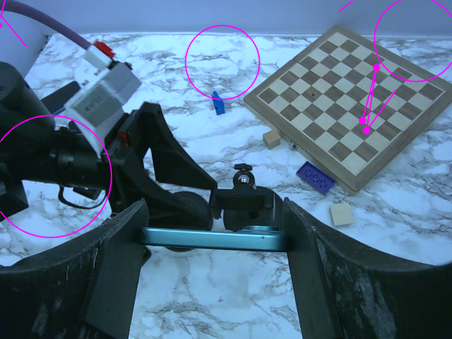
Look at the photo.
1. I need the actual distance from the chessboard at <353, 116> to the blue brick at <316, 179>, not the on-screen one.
14.0 cm
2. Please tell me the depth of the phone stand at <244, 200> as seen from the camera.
30.9 cm
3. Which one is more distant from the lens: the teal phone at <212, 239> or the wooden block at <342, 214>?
the wooden block
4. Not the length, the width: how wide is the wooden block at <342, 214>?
3.3 cm
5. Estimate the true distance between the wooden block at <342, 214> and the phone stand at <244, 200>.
22.6 cm
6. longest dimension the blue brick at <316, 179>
6.5 cm
